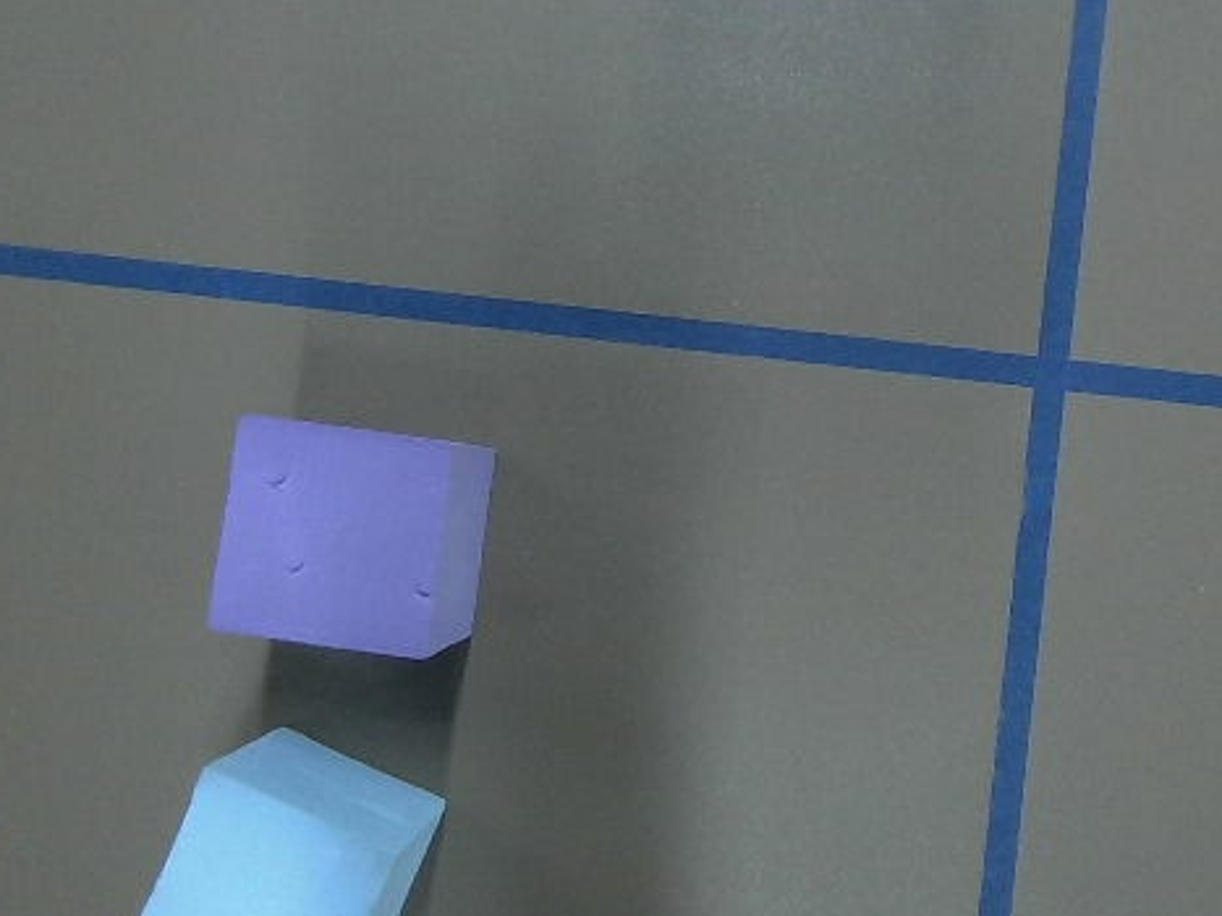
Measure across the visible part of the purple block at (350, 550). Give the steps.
Physical span ≈ 5.9 cm
Endpoints: (337, 645), (367, 430)
Span in pixels = sqrt((367 - 337)^2 + (645 - 430)^2) = 217 px
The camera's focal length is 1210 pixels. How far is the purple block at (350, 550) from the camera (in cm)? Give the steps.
Depth = focal length * physical span / span in pixels = 1210 * 5.9 / 217 = 32.9 cm
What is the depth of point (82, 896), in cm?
39.0
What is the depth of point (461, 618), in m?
0.367
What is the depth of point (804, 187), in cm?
39.0
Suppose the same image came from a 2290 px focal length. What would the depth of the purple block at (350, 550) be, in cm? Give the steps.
Depth = focal length * physical span / span in pixels = 2290 * 5.9 / 217 = 62.3 cm
